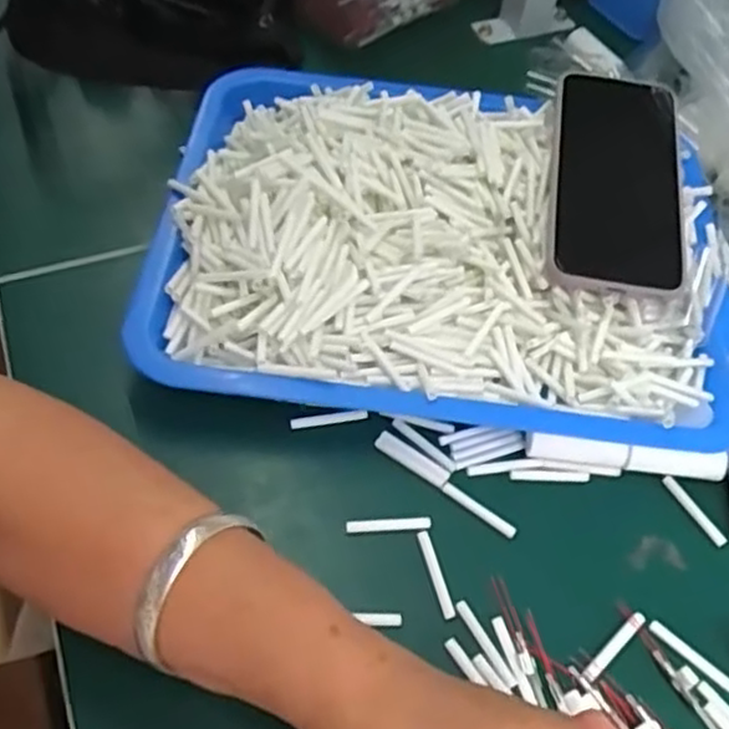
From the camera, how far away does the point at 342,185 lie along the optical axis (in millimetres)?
427

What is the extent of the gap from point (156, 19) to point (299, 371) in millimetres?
310

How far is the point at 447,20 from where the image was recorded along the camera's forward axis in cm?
61.2

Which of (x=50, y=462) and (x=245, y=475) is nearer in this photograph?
(x=50, y=462)

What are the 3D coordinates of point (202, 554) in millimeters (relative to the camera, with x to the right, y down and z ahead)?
(-58, 67, 276)

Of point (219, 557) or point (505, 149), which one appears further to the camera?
point (505, 149)

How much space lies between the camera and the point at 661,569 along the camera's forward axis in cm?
37.5

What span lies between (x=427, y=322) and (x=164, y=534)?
0.188 metres

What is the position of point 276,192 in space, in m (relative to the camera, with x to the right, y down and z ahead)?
(-0.048, -0.095, 0.412)

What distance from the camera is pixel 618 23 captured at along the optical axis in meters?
0.622

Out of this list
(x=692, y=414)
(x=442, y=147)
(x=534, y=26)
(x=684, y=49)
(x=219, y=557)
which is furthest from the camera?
(x=534, y=26)

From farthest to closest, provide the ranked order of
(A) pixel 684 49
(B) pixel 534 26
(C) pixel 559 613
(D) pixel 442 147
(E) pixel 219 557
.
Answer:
(B) pixel 534 26 > (A) pixel 684 49 > (D) pixel 442 147 > (C) pixel 559 613 > (E) pixel 219 557

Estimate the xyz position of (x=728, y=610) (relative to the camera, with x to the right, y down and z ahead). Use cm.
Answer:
(17.1, 11.5, 36.4)

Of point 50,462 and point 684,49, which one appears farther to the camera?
point 684,49

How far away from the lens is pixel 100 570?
279 millimetres

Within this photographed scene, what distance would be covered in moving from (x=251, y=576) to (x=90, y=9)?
42.0cm

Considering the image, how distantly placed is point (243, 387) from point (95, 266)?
143 millimetres

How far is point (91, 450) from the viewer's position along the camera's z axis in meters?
0.297

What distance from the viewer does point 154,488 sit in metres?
0.288

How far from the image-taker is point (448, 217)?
0.438 metres

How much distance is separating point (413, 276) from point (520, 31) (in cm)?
31.1

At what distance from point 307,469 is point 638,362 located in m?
0.188

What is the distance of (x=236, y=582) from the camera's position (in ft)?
0.887
